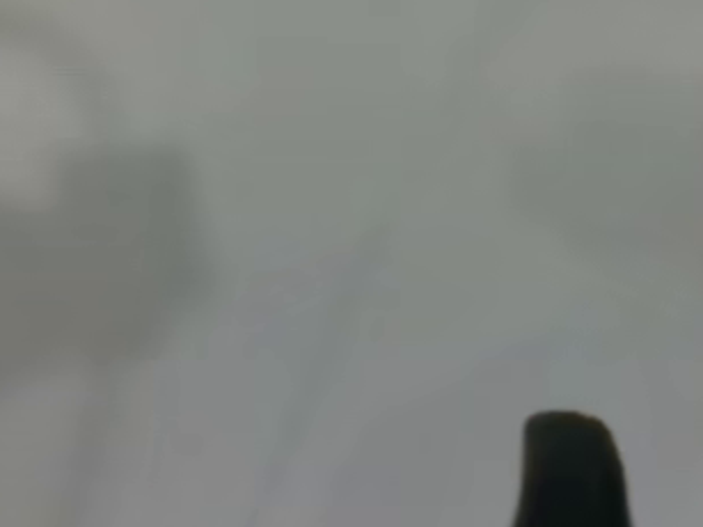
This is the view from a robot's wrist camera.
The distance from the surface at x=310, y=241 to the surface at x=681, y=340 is 14cm.
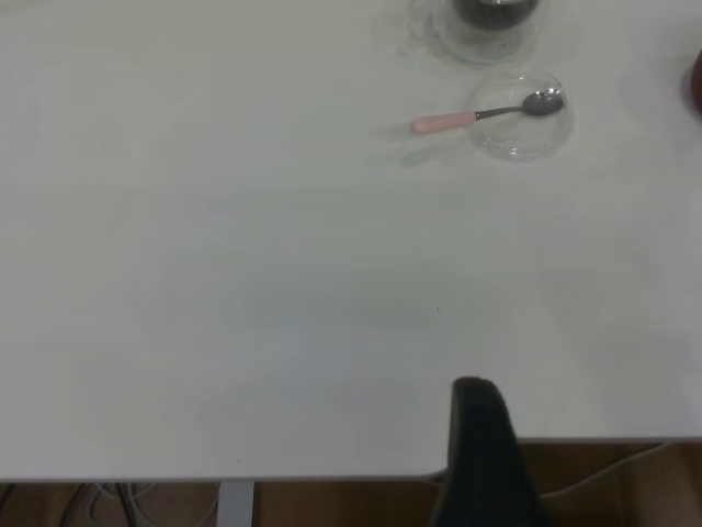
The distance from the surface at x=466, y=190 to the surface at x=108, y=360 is 30cm.
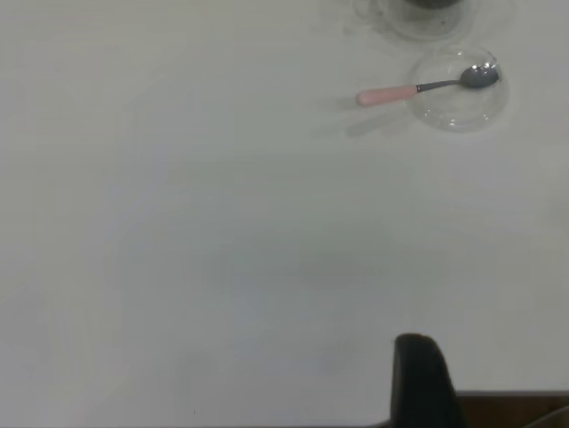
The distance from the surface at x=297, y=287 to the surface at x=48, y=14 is 37cm.
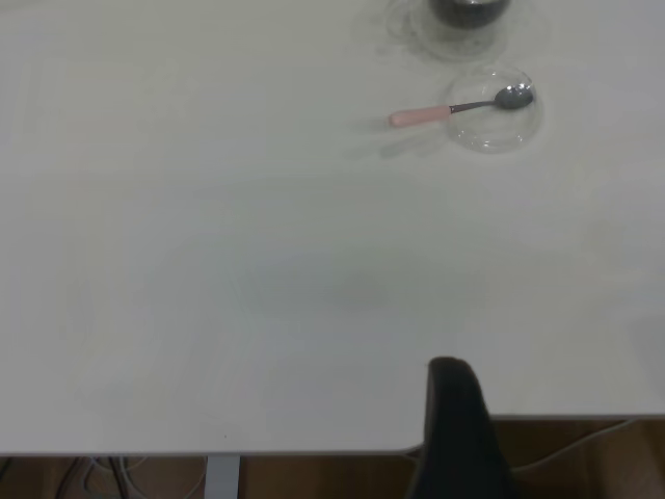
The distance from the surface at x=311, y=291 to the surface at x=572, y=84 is 30cm.
